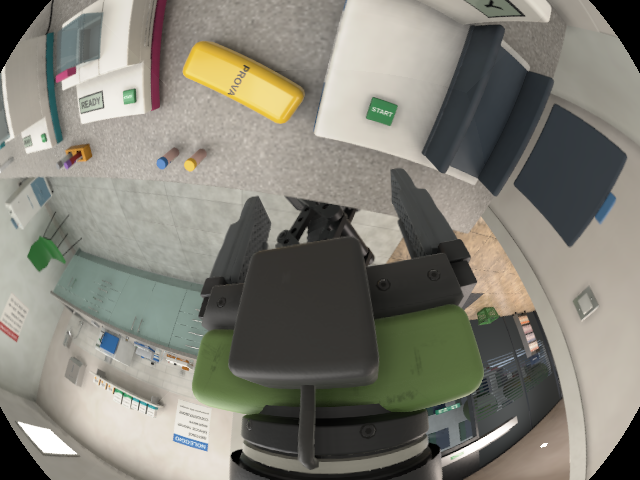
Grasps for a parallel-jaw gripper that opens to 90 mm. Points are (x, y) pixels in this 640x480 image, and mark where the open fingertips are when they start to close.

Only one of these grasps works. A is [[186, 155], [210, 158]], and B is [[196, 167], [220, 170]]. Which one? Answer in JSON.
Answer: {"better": "A", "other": "slips"}

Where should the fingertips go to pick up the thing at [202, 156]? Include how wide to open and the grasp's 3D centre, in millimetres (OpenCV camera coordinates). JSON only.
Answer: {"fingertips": [[190, 149], [205, 166]], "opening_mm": 42, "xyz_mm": [-209, -141, 313]}

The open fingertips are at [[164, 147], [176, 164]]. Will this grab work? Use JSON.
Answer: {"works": true}

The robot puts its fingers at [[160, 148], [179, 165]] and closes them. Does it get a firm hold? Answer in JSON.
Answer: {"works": true}

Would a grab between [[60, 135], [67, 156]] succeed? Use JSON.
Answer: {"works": false, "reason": "finger_hits_object"}

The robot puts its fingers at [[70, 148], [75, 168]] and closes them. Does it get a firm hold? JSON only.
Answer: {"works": true}

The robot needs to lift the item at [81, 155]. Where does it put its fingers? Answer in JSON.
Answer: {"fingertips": [[61, 153], [79, 163]]}

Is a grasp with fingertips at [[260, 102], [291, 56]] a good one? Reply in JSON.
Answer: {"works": false, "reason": "finger_hits_object"}

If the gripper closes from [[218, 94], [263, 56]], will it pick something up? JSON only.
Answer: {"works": true}

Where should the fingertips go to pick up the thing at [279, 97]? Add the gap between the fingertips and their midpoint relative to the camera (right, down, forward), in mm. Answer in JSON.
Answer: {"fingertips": [[232, 101], [259, 54]], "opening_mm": 80, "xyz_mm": [-104, -224, 231]}

